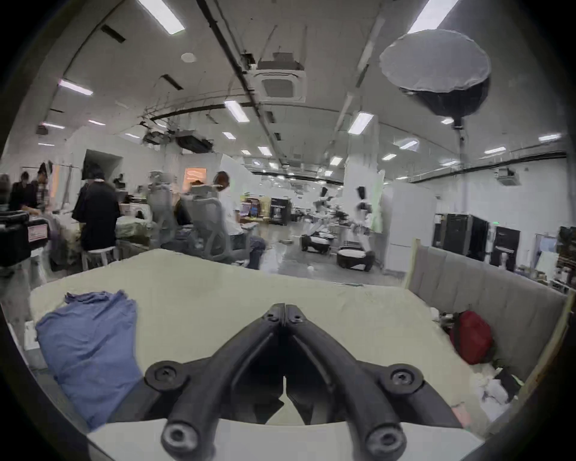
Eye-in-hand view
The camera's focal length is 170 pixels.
Can you tell me which is farther away, the point at (427, 214) or the point at (355, 102)? Reply in plain English. -> In this photo, of the point at (427, 214) and the point at (355, 102), the more distant one is the point at (355, 102).
Estimate the camera's range to the point at (181, 157). Reply in plain English. -> The depth of the point at (181, 157) is 6.35 m.
Depth reading at the point at (215, 231)? Reply in plain English. -> Along the camera's viewing axis, the point at (215, 231) is 1.33 m out.
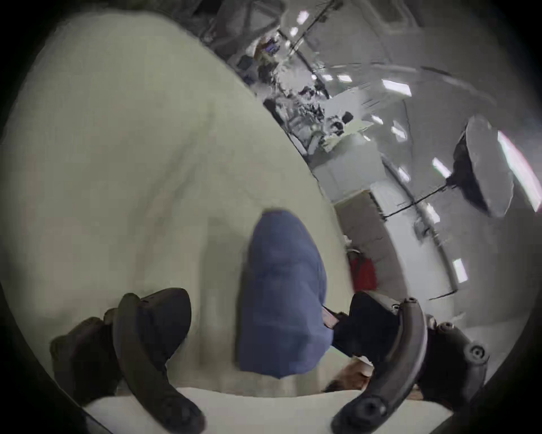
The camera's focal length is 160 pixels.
Can you tell me which is farther away, the point at (354, 101) or the point at (198, 249)? Reply in plain English. -> In this photo, of the point at (354, 101) and the point at (198, 249), the more distant one is the point at (354, 101).
Estimate the camera's range to the point at (318, 225). Reply in plain English. -> The depth of the point at (318, 225) is 0.54 m.
Depth reading at the point at (212, 102)? Reply in plain English. -> Along the camera's viewing axis, the point at (212, 102) is 0.26 m out.
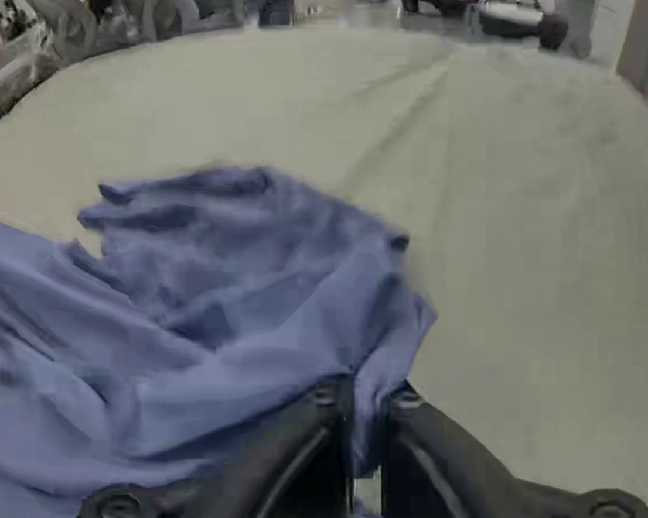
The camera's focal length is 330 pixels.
Can you tell me which is farther away, the point at (179, 261) or the point at (329, 51)? Reply in plain English. -> In this photo, of the point at (179, 261) and the point at (329, 51), the more distant one is the point at (329, 51).
Estimate the camera's range to the point at (442, 289). Reply in plain English. -> The depth of the point at (442, 289) is 0.24 m.
Depth reading at the point at (241, 6)? Reply in plain English. -> Along the camera's viewing axis, the point at (241, 6) is 1.14 m out.
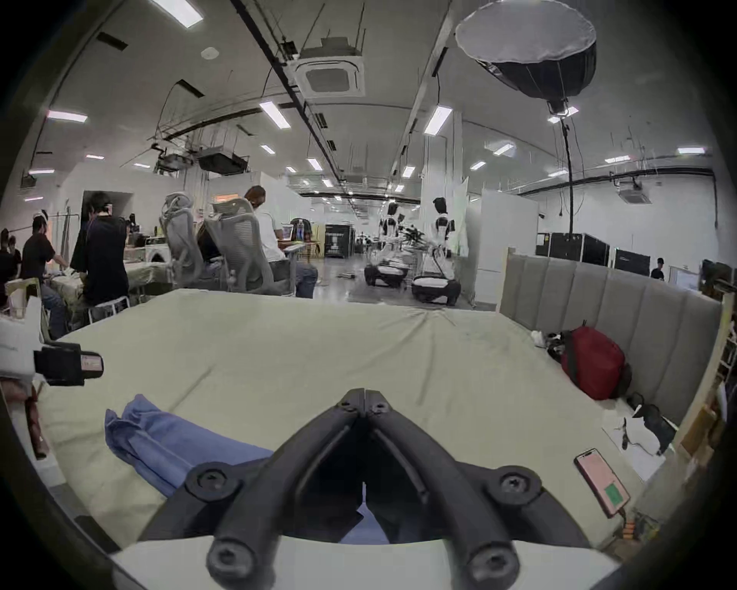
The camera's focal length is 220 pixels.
Can you tell me which is farther away, the point at (231, 213) or the point at (216, 148)? Reply in plain English. -> In this photo, of the point at (231, 213) and the point at (216, 148), the more distant one is the point at (216, 148).
Estimate the camera's range to the point at (317, 393). Reply in plain English. -> The depth of the point at (317, 393) is 0.42 m.
Depth reading at the point at (358, 156)? Reply in plain English. -> Along the camera's viewing axis, the point at (358, 156) is 7.07 m out.
